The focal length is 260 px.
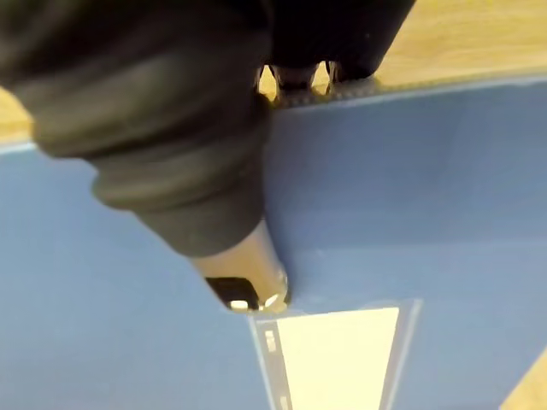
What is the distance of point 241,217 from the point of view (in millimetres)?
86

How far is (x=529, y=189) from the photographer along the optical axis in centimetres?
8.8

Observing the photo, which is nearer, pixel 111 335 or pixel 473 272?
pixel 473 272

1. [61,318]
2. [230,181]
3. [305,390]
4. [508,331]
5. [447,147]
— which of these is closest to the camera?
[230,181]

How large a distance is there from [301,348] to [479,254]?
4.27 inches

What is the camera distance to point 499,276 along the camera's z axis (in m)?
0.129

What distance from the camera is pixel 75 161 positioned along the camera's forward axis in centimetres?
9.3

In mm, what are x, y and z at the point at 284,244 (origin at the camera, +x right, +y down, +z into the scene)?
(8, 14, 119)

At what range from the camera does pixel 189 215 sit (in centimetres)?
7.8

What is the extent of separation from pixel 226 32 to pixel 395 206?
0.090m

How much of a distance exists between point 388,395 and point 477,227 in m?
0.201

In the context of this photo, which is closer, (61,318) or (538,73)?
(538,73)

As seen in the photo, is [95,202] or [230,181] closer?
[230,181]

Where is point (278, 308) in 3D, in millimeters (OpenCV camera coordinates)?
(6, 46, 127)

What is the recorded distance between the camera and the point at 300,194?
106mm

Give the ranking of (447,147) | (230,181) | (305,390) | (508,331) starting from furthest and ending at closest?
(305,390) → (508,331) → (447,147) → (230,181)

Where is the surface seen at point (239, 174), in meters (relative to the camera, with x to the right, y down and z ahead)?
(-0.008, -0.012, 0.076)

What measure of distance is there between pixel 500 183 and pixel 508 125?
23mm

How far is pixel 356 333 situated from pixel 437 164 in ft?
0.384

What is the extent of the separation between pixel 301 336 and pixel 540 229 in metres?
0.121

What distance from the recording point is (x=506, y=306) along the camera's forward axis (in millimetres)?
151

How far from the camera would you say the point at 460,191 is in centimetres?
9.4

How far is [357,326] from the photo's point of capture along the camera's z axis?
16.1 cm
